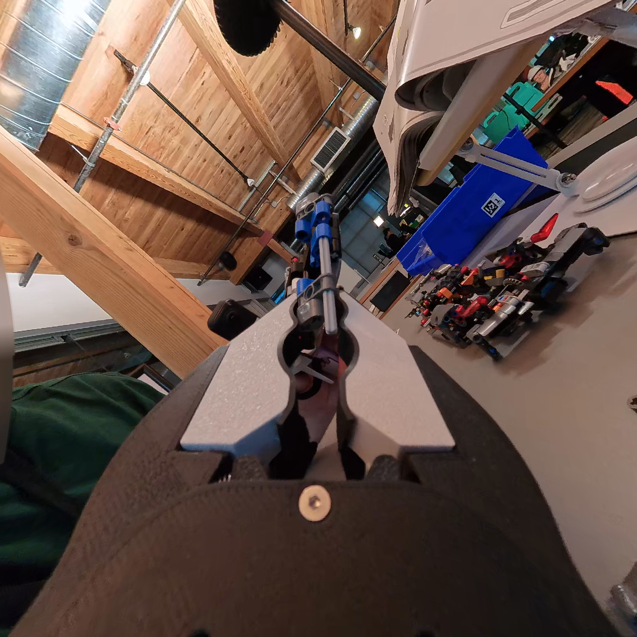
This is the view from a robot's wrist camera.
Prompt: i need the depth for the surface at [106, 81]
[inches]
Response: about 83.5 in

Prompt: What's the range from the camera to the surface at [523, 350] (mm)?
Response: about 211 mm

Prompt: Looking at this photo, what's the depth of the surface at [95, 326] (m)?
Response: about 2.391 m

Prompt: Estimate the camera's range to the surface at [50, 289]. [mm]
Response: about 2326 mm

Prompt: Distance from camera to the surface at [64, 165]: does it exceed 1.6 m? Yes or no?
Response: yes

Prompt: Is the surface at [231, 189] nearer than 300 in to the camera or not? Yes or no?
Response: yes

